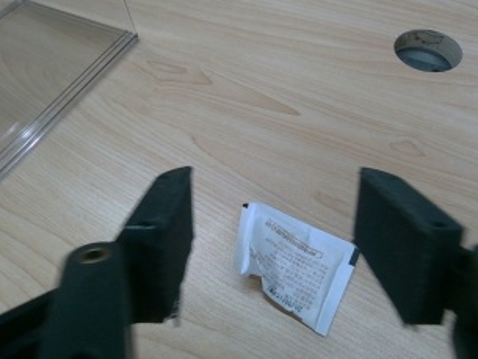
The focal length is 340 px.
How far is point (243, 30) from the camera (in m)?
0.29
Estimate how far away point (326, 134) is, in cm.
22.7
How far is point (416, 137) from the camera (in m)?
0.22
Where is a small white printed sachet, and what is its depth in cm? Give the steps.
Position in the image: (295, 264)
Edges: (239, 245), (343, 292)
Apparent size = √((343 - 239)² + (292 - 245)²) = 114 px
Actual size ≈ 5.8 cm
Distance = focal length × actual size / apparent size = 340 × 5.8 / 114 = 17.3 cm
